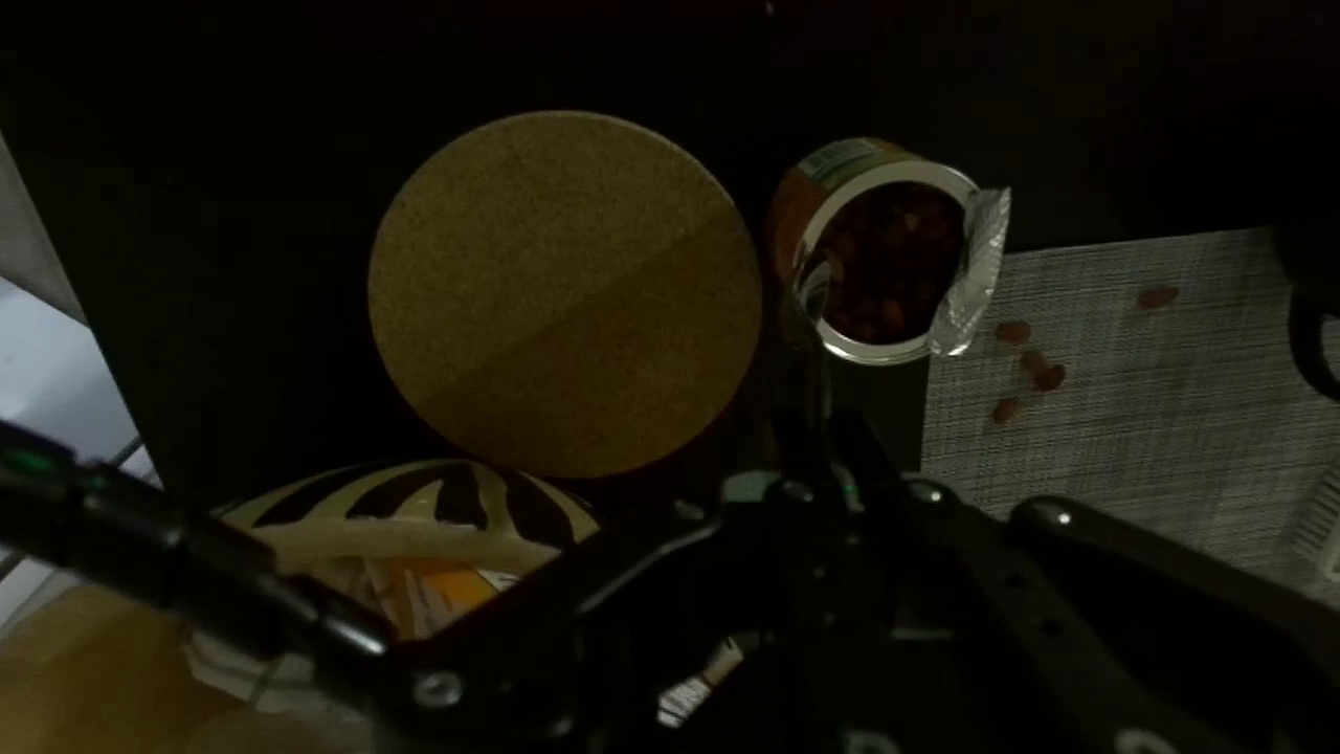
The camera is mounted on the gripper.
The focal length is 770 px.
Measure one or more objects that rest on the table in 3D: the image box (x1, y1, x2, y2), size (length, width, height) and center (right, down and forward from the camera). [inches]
- open nut can: [766, 138, 1010, 365]; [3.2, 3.2, 2.8]; [3.3, -2.3, 12.8] in

